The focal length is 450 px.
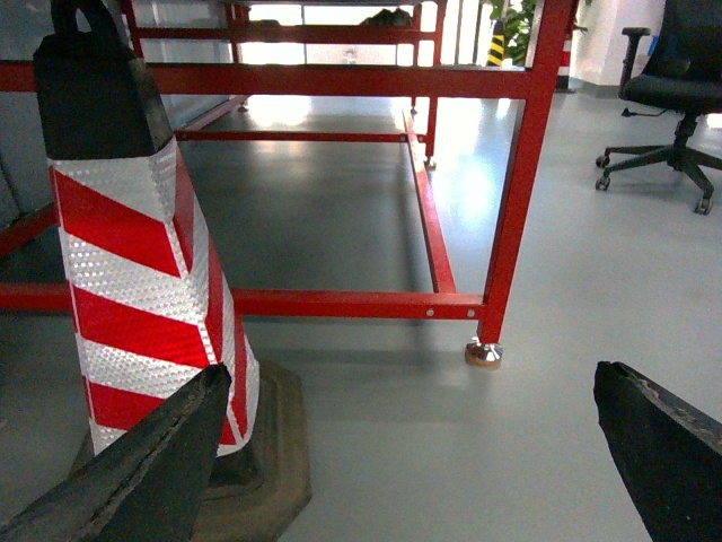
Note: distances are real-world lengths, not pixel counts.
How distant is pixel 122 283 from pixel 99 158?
0.452 ft

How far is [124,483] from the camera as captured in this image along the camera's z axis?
0.064m

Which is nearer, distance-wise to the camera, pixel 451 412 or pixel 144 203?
pixel 144 203

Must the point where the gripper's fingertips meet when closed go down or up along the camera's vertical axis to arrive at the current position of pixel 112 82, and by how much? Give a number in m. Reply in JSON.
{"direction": "up", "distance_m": 0.213}

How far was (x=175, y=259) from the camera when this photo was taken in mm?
513

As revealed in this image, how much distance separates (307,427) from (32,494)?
41.8cm

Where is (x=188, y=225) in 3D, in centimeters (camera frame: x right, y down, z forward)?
(-22.4, -6.8, 56.3)

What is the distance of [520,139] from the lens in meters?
0.714

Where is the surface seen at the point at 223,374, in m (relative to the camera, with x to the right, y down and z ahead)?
(-0.030, 0.020, 0.095)

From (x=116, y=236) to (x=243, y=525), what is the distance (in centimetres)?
42.2

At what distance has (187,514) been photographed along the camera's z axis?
82mm

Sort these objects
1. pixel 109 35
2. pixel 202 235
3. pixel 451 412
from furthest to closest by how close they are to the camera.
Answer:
pixel 451 412 > pixel 202 235 > pixel 109 35

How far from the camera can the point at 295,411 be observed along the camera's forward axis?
0.793 meters

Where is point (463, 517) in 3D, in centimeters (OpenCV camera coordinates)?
(13.9, 35.2, 66.6)

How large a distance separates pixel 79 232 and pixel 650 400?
0.539 m

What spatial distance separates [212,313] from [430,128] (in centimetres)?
165.2

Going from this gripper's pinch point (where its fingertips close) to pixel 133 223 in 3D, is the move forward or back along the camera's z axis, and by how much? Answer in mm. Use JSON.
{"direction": "forward", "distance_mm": 384}

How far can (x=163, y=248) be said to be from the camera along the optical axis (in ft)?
1.651

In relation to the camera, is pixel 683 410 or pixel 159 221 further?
pixel 159 221

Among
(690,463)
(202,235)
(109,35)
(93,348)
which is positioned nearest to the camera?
(690,463)

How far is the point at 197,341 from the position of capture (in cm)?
55.7

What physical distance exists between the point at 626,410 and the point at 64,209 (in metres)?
0.538

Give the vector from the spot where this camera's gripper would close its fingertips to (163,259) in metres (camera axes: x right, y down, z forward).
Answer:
(-0.240, -0.046, 0.406)

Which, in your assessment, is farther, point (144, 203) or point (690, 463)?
point (144, 203)

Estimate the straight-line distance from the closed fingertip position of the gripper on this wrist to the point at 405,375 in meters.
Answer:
0.839

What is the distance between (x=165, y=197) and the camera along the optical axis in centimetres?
49.9

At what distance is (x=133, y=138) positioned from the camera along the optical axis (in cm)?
45.7
